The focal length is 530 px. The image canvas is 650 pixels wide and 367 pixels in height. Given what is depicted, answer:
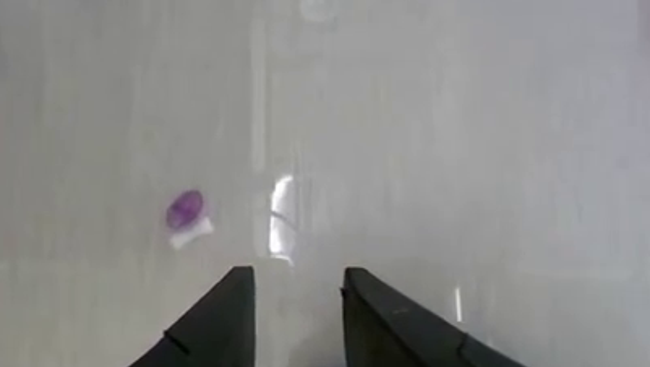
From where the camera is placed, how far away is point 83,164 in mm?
289

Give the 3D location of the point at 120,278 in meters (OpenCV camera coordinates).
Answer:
(-0.114, 0.053, 0.281)

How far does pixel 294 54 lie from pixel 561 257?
0.172 meters

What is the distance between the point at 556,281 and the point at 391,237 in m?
0.083

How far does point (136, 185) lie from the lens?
286mm

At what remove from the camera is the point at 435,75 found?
11.34 inches

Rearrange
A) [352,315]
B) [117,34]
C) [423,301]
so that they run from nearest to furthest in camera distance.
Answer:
[352,315] → [423,301] → [117,34]

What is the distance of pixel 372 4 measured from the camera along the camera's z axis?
0.294 metres

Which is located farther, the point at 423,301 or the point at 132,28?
the point at 132,28

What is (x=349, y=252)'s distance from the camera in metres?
0.279

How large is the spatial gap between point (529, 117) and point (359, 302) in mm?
221

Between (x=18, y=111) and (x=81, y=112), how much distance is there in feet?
0.133

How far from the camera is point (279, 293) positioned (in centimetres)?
27.7

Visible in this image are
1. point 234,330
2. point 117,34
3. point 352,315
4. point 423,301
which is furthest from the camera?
point 117,34

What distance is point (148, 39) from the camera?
0.296 m

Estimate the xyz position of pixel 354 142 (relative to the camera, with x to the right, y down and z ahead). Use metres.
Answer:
(0.014, -0.022, 0.285)

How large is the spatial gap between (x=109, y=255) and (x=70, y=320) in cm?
4.3

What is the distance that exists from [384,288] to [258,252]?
18.9cm

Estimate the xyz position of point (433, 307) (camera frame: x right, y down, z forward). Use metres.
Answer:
(0.054, 0.063, 0.275)

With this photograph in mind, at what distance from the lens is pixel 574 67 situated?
0.286 metres

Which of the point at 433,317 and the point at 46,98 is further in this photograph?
the point at 46,98

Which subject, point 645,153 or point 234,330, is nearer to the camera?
point 234,330

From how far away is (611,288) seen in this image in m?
0.273
